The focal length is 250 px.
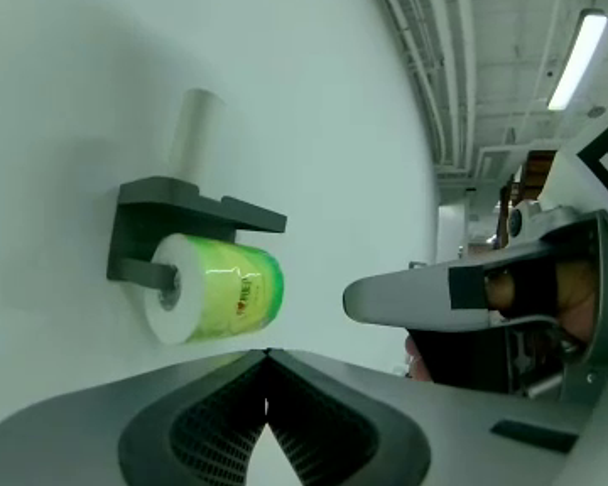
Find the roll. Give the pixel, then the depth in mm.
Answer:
(217,287), 188 mm

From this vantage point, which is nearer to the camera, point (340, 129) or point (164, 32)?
point (164, 32)

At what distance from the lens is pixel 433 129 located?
2.537 m

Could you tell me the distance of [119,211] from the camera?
218 millimetres

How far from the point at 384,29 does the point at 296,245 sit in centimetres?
138.2

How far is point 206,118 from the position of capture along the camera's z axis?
20.4cm

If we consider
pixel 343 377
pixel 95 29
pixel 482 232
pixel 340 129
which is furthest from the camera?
pixel 482 232

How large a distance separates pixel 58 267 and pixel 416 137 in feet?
6.818

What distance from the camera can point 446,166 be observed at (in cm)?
315.1

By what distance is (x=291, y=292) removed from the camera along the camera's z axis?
49.3 centimetres

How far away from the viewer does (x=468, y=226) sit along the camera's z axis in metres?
3.802

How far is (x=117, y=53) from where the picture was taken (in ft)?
0.602

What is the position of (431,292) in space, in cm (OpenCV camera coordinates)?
(4.9, 1.9, 9.4)

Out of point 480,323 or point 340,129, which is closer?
point 480,323

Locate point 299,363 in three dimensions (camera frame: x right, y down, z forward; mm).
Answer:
(-1, 47, 95)

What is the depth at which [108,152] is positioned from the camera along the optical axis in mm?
200

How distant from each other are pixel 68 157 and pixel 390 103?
129.3 cm

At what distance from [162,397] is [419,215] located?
82.57 inches
